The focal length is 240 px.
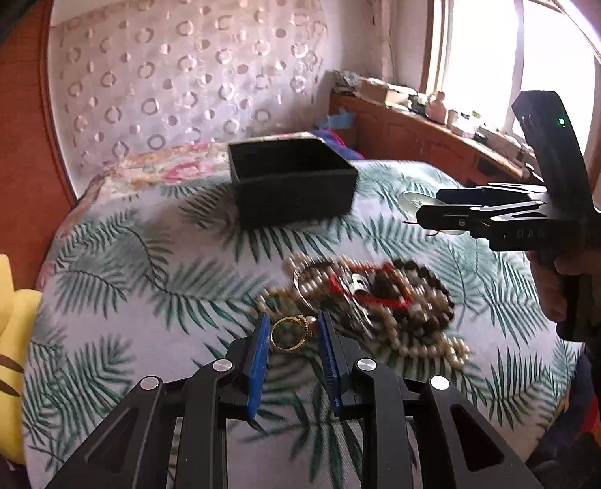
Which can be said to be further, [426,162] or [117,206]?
[426,162]

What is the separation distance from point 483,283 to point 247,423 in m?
0.26

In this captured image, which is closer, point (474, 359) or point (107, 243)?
point (474, 359)

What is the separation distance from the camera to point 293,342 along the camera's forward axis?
16.0 centimetres

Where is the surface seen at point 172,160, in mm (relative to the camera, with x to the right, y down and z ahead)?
(-680, -461, 1120)

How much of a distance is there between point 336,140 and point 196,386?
5.010ft

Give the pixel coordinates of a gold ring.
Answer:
(291,333)

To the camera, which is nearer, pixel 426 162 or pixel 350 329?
pixel 350 329

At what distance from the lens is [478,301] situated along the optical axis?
19.3 cm

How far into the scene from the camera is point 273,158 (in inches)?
12.74

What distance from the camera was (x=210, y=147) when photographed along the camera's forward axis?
1254 mm

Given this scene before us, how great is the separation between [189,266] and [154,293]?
0.04m

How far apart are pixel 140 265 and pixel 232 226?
10.7 centimetres

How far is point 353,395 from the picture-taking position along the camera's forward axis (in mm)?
62

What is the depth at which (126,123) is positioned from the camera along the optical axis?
140.3 cm

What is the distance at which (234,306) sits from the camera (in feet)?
0.59

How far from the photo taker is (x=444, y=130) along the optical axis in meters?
1.17

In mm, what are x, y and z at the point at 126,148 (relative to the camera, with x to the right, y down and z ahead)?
(-1438, -828, 1527)
